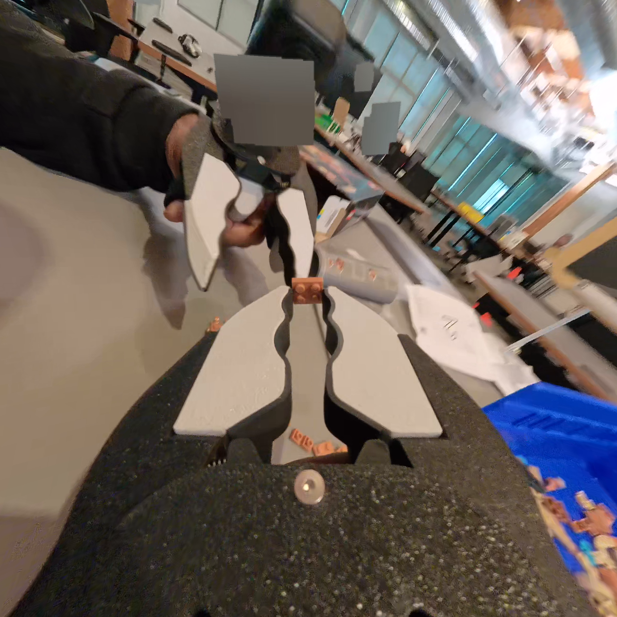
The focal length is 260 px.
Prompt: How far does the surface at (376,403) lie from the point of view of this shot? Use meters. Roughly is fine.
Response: 0.07 meters

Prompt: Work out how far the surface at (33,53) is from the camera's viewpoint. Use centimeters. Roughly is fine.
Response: 21 centimeters

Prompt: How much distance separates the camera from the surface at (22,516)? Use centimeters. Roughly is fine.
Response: 10 centimeters

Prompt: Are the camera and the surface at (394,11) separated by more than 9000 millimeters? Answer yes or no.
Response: no

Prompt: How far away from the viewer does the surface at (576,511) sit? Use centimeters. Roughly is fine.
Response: 27 centimeters

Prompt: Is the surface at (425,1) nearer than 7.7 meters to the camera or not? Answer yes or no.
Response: yes

